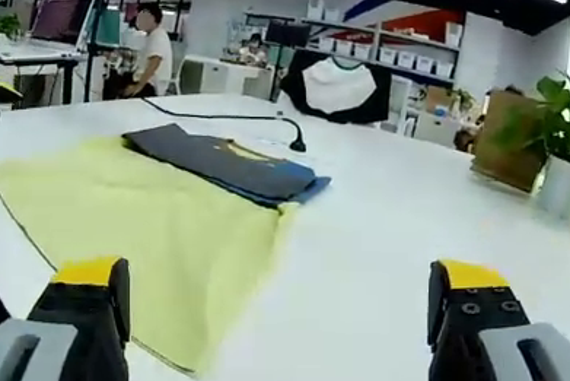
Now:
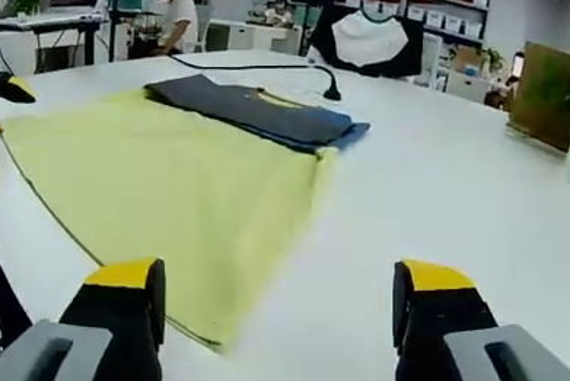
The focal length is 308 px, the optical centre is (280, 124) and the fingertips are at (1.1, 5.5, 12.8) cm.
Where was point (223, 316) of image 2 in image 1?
[196, 347]
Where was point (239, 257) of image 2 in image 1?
[207, 299]
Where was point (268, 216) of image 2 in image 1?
[233, 267]
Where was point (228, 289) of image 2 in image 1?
[198, 325]
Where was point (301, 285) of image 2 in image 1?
[261, 325]
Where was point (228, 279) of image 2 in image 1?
[198, 317]
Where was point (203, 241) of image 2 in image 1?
[175, 285]
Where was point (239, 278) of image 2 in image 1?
[209, 316]
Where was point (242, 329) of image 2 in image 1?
[213, 359]
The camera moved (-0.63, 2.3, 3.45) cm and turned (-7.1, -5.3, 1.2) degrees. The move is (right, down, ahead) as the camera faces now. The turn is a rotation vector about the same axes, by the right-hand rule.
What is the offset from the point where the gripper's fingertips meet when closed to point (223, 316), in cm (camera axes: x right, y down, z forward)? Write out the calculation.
In image 1: (196, 347)
Lens distortion: too large to triangulate
Estimated depth ≈ 13.8 cm
Right of the camera ≈ -3.0 cm
Down from the camera ≈ 10.1 cm
From the fingertips = (right, down, depth) − fingertips = (-3.0, 10.1, 13.8) − (1.1, 5.5, 12.8) = (-4.1, 4.6, 1.0) cm
If I closed now, would that point be between the fingertips? no
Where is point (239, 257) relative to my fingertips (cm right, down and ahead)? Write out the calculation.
In image 1: (207, 299)
Lens distortion: too large to triangulate
Estimated depth ≈ 18.4 cm
Right of the camera ≈ -2.6 cm
Down from the camera ≈ 8.6 cm
From the fingertips = (right, down, depth) − fingertips = (-2.6, 8.6, 18.4) − (1.1, 5.5, 12.8) = (-3.7, 3.1, 5.6) cm
If I closed now, would that point be between the fingertips? no
